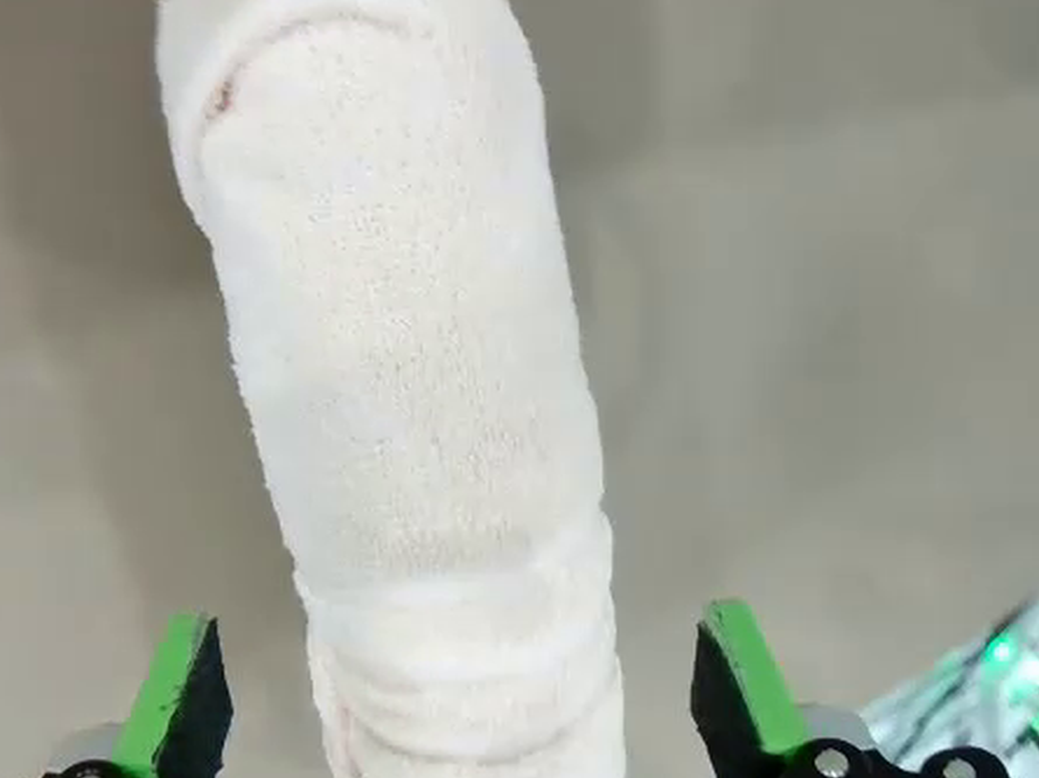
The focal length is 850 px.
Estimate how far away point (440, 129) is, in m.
0.134
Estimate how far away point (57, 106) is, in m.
0.178
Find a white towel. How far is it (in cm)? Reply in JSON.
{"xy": [351, 94], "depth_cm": 12.8}
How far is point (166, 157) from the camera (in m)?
0.188
